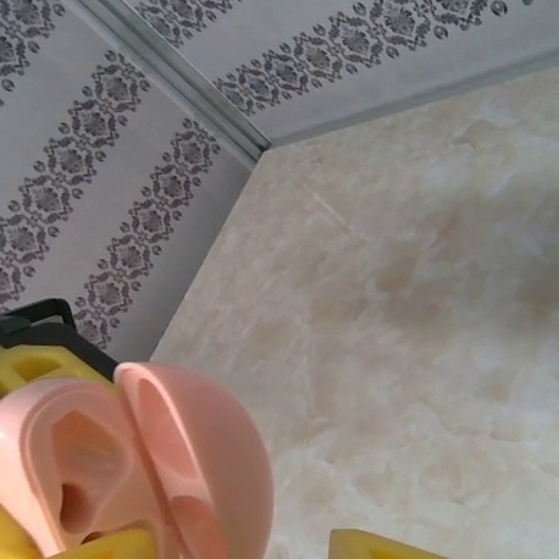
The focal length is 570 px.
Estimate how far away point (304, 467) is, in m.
0.441
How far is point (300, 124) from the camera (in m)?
0.765
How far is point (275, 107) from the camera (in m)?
0.758
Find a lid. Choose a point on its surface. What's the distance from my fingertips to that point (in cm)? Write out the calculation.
Where the fingertips would meet: pixel (243, 557), depth ≈ 9.3 cm
Lid: pixel (212, 468), depth ≈ 9.1 cm
Ahead = object depth - fingertip depth = 9.1 - 9.3 = -0.2 cm
Right of the fingertips ≈ -0.5 cm
Down from the fingertips ≈ -1.5 cm
Distance = √(ahead² + right² + down²) = √((-0.2)² + (-0.5)² + (-1.5)²) = 1.6 cm
